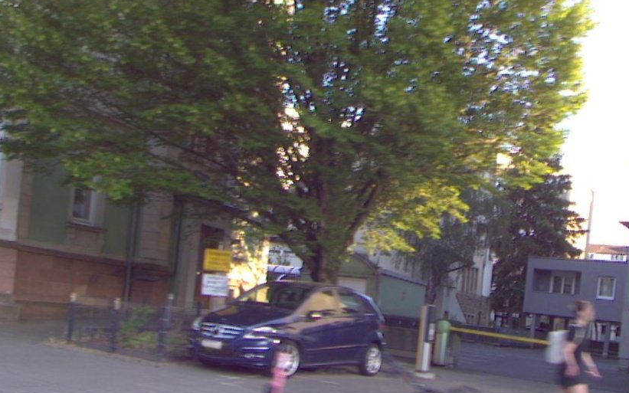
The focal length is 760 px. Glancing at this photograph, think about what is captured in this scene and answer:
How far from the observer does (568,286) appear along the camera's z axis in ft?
182

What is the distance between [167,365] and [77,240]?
9596mm

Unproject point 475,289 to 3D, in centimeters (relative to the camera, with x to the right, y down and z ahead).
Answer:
(1329, 741, 6120)

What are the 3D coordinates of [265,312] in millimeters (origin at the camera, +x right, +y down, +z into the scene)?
(-792, 1831, 12279)

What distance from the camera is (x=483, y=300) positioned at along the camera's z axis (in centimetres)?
6249

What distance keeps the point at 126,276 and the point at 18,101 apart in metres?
10.8

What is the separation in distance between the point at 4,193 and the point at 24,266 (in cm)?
222

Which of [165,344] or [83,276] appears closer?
[165,344]

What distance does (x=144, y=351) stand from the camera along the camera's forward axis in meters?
13.2

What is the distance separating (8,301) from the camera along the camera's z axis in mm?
17365

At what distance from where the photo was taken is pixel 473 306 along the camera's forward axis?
198 feet

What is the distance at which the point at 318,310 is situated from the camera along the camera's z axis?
13.6 meters

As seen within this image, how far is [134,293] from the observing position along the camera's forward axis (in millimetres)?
22805

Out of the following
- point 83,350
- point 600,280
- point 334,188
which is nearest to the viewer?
point 83,350

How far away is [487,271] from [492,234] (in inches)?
540

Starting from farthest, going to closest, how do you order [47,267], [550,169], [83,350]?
[47,267] → [550,169] → [83,350]

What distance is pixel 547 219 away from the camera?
2549 inches

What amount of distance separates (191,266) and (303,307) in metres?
11.6

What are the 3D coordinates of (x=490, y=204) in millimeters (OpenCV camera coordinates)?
(11031, 553, 47019)

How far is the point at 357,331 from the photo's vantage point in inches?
539

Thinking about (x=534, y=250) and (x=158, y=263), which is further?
(x=534, y=250)

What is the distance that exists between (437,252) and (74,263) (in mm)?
30256

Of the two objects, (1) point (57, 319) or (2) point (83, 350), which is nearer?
(2) point (83, 350)
